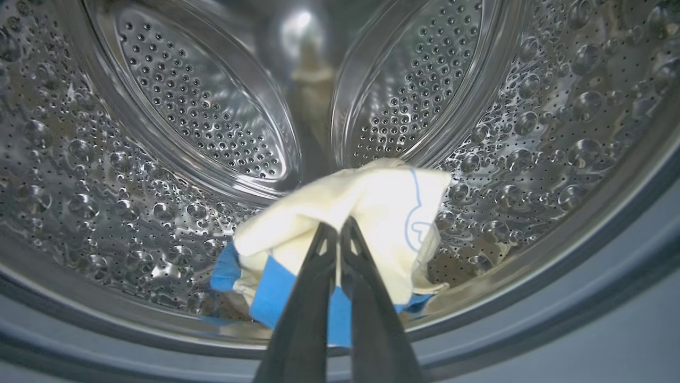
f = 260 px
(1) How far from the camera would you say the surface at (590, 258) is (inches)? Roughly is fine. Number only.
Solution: 5
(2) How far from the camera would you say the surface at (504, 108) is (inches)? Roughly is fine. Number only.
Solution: 12
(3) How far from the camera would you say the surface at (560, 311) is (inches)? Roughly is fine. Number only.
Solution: 5
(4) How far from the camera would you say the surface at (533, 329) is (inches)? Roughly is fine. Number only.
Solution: 5
